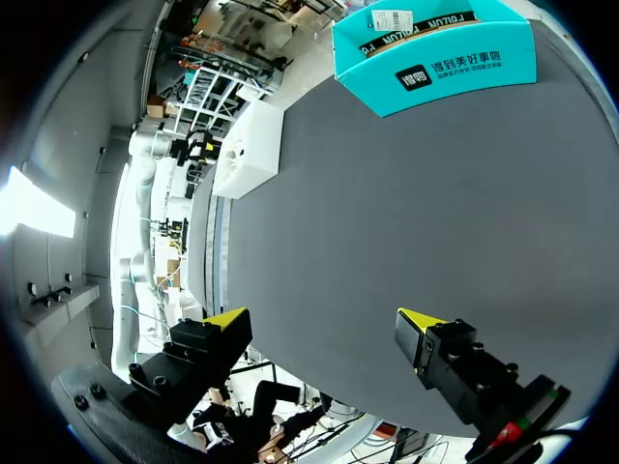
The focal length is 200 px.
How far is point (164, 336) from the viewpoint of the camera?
1.290 meters

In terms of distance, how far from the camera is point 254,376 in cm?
242.4

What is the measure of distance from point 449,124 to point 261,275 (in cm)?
71.4

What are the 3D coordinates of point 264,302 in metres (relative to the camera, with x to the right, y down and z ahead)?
(-0.213, 0.230, 0.680)

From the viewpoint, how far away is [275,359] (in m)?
0.618

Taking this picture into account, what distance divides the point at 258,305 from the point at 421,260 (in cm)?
60.8

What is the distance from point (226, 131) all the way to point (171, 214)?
7.774 ft

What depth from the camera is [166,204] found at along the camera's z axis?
306.7 centimetres

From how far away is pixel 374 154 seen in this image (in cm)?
40.6

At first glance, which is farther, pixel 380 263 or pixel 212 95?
pixel 212 95

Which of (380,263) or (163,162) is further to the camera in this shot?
(163,162)

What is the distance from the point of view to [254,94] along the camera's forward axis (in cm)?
269.9

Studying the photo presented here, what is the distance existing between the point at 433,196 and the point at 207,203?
1.718 meters

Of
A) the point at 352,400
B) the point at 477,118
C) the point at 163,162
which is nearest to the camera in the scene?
the point at 477,118

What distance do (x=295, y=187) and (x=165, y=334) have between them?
1.895 metres

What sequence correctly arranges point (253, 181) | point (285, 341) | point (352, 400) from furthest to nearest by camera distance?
point (253, 181), point (285, 341), point (352, 400)

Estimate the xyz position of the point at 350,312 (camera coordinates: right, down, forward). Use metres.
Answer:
(0.058, 0.163, 0.418)

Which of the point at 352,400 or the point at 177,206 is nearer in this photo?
the point at 352,400

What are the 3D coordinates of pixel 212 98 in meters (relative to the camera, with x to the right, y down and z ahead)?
(-2.378, -2.976, 3.073)

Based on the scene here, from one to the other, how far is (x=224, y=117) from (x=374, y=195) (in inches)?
168.72

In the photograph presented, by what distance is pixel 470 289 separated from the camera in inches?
10.01

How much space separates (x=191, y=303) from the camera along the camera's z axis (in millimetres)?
3701

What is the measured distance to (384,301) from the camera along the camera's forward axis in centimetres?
36.6
